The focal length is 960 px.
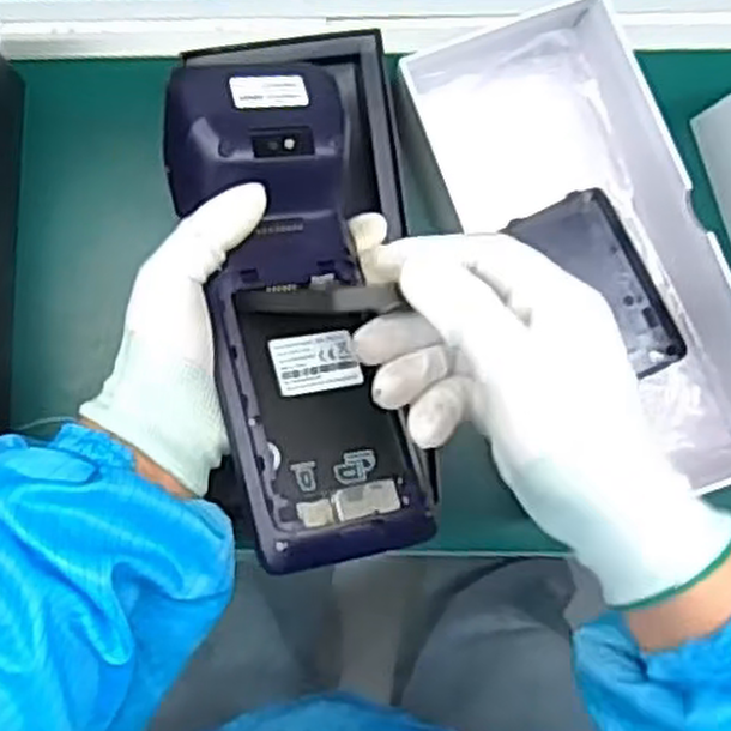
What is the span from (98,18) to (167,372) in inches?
11.53

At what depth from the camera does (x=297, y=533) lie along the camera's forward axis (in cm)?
39.7

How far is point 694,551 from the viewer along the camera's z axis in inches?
13.34

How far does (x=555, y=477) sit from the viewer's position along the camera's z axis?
343 millimetres

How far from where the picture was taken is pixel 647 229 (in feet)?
1.874

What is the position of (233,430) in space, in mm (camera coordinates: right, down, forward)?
(-56, 27, 407)

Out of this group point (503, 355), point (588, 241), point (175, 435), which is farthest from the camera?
point (588, 241)

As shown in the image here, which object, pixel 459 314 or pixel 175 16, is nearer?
pixel 459 314

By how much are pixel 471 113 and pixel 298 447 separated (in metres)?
0.263

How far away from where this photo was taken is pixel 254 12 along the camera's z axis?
588mm

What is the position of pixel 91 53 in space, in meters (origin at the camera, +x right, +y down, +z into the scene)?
(-0.169, -0.193, 0.564)

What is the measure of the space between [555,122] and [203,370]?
0.952 ft

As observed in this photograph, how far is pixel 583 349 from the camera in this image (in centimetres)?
35.9

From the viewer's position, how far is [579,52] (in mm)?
560

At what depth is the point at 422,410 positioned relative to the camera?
1.261 feet

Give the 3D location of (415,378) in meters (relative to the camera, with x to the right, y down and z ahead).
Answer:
(0.019, 0.004, 0.384)

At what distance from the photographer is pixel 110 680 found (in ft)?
1.259

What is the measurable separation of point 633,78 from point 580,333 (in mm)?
226

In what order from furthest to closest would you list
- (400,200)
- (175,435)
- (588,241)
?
(588,241), (400,200), (175,435)

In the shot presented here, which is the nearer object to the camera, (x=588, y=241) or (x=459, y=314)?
(x=459, y=314)

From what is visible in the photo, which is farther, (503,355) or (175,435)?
(175,435)

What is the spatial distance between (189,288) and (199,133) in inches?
2.67

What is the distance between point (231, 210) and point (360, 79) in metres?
0.152
